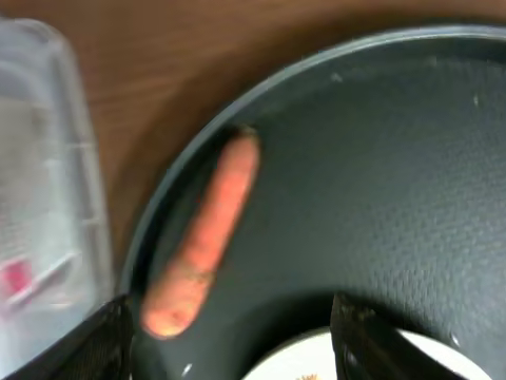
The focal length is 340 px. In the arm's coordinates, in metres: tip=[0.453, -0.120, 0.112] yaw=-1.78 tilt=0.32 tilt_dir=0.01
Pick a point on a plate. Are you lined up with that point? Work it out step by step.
Plate: pixel (319, 357)
Going straight down, the gripper lands at: (247, 219)
Gap right in the picture ≈ 0.046 m
Gap up in the picture ≈ -0.084 m
Picture right, in the arm's axes = (cos(yaw), sin(yaw)) = (cos(-1.78), sin(-1.78)) = (-0.208, -0.978)
Picture up, in the arm's axes = (-sin(yaw), cos(yaw)) = (0.978, -0.208)
Move = gap right · picture right + gap up · picture up = 0.046 · (-0.208, -0.978) + (-0.084) · (0.978, -0.208) = (-0.092, -0.028) m
Target = tip + move = (0.453, -0.120) + (-0.092, -0.028) = (0.361, -0.148) m
Length of the move = √((-0.092)² + (-0.028)²) = 0.096 m
Lined up (within 0.02 m)? 0.096 ≥ 0.02, so no
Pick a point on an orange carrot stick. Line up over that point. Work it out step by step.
Orange carrot stick: pixel (208, 232)
Going straight down, the gripper lands at: (247, 219)
Gap right in the picture ≈ -0.021 m
Gap up in the picture ≈ -0.002 m
Picture right, in the arm's axes = (cos(yaw), sin(yaw)) = (cos(-1.78), sin(-1.78)) = (-0.208, -0.978)
Picture up, in the arm's axes = (-sin(yaw), cos(yaw)) = (0.978, -0.208)
Move = gap right · picture right + gap up · picture up = -0.021 · (-0.208, -0.978) + (-0.002) · (0.978, -0.208) = (0.002, 0.021) m
Target = tip + move = (0.453, -0.120) + (0.002, 0.021) = (0.455, -0.099) m
Length of the move = √(0.002² + 0.021²) = 0.021 m
Lined up before moving (within 0.02 m)? 0.021 ≥ 0.02, so no
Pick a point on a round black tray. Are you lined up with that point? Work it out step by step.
Round black tray: pixel (403, 158)
Going straight down, the gripper lands at: (247, 219)
Gap right in the picture ≈ 0.091 m
Gap up in the picture ≈ 0.039 m
Picture right, in the arm's axes = (cos(yaw), sin(yaw)) = (cos(-1.78), sin(-1.78)) = (-0.208, -0.978)
Picture up, in the arm's axes = (-sin(yaw), cos(yaw)) = (0.978, -0.208)
Move = gap right · picture right + gap up · picture up = 0.091 · (-0.208, -0.978) + 0.039 · (0.978, -0.208) = (0.019, -0.097) m
Target = tip + move = (0.453, -0.120) + (0.019, -0.097) = (0.472, -0.217) m
Length of the move = √(0.019² + (-0.097)²) = 0.099 m
Lined up (within 0.02 m)? 0.099 ≥ 0.02, so no
